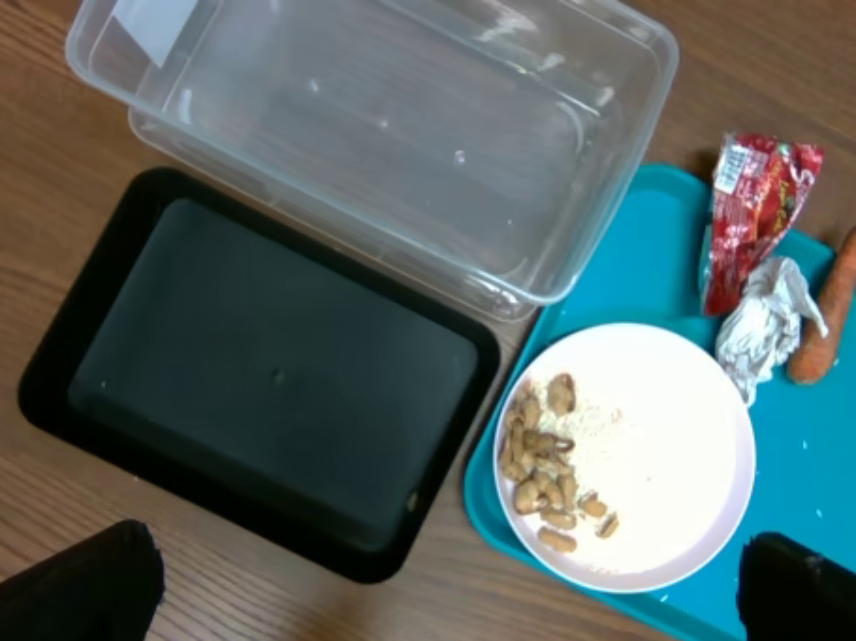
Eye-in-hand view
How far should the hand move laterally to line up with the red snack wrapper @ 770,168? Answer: Right: 8.8 inches
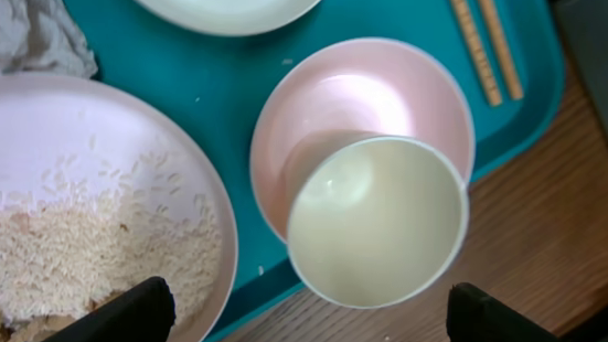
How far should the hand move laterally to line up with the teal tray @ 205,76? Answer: Left: 2.3 inches
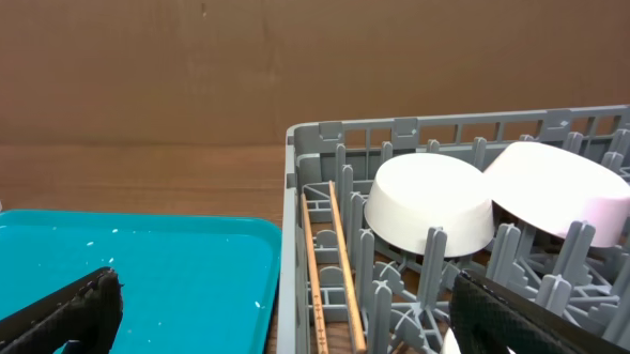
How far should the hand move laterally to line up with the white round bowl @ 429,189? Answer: Right: 4.8 inches
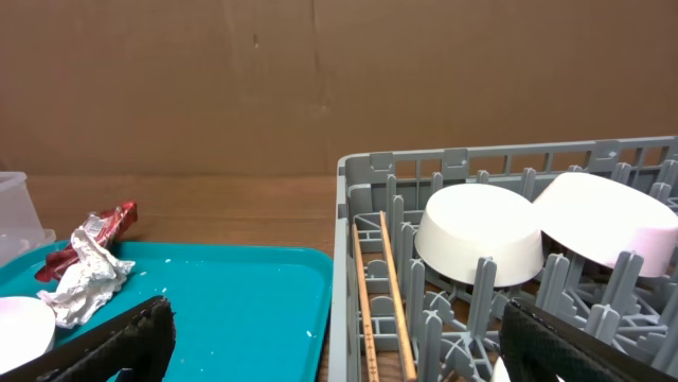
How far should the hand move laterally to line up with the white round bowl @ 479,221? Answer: Right: 4.8 inches
